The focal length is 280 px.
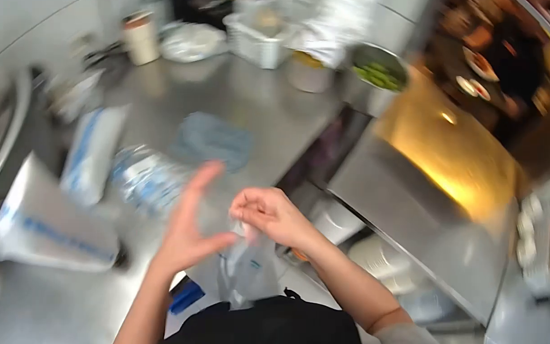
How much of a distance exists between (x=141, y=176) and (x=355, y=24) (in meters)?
0.632

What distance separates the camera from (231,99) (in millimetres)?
826

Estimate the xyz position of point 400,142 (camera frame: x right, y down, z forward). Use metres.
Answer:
(0.328, -0.074, 0.668)

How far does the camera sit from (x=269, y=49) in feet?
2.272

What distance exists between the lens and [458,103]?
2.650 ft

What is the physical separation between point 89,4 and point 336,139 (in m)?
0.895

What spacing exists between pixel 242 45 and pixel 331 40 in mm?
254

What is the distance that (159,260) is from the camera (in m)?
0.311

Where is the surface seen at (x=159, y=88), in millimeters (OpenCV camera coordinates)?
(-369, -274, 818)

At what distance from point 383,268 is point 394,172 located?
269 mm

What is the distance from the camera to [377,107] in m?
0.707

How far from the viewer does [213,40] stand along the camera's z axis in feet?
2.316

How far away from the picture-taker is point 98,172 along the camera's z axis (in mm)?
490

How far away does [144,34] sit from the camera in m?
0.653

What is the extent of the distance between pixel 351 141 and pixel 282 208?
73.8cm

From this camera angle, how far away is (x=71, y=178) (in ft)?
1.422

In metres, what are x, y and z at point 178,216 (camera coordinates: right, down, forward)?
(-0.114, 0.054, 0.316)
